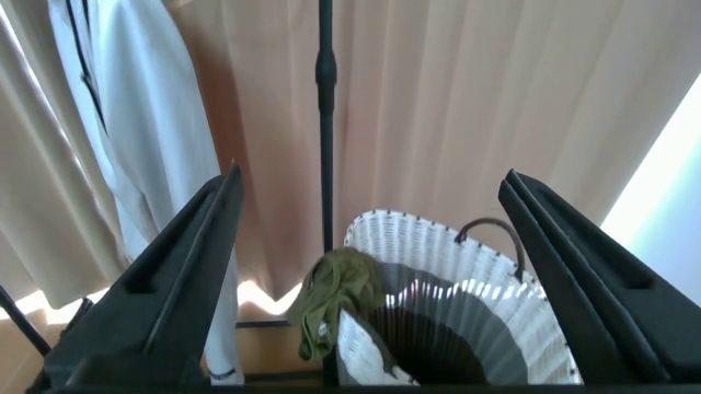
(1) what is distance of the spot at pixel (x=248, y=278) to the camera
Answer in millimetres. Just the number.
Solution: 1160
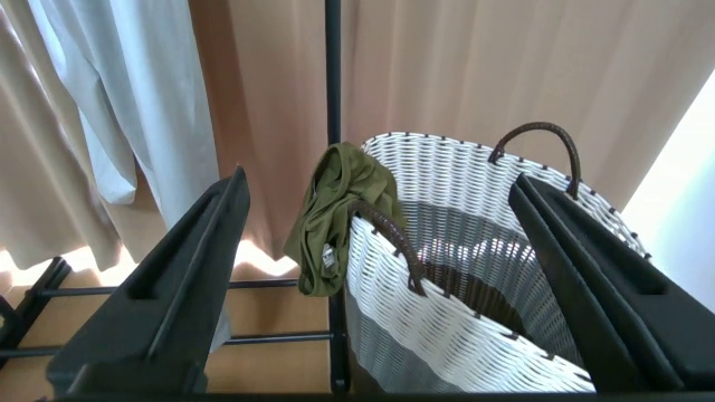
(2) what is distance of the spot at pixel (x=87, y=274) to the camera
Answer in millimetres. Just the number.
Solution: 927
